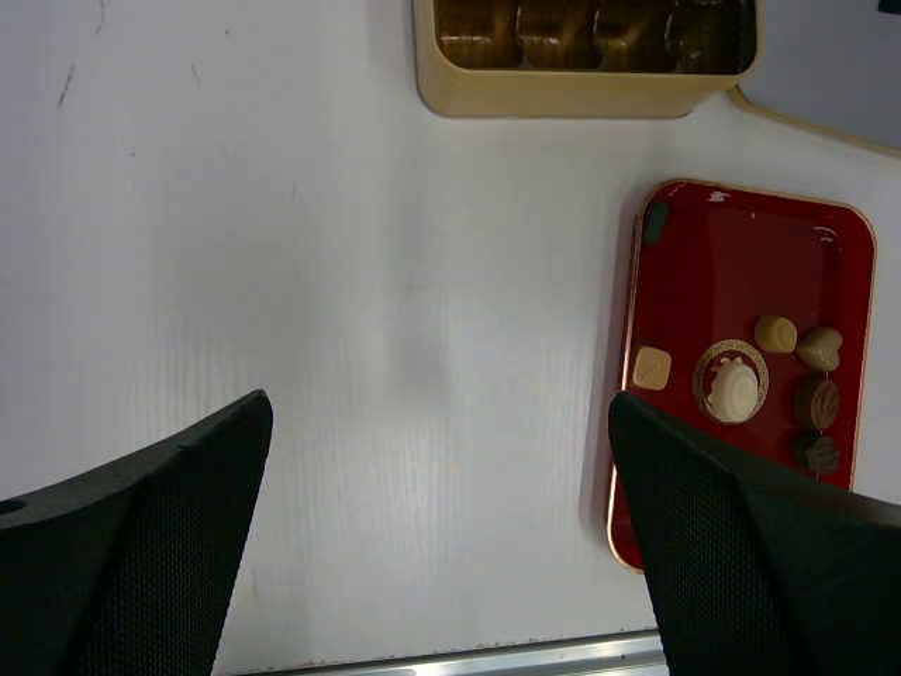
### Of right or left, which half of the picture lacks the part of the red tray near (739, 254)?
left

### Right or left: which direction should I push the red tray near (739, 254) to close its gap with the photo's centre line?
left

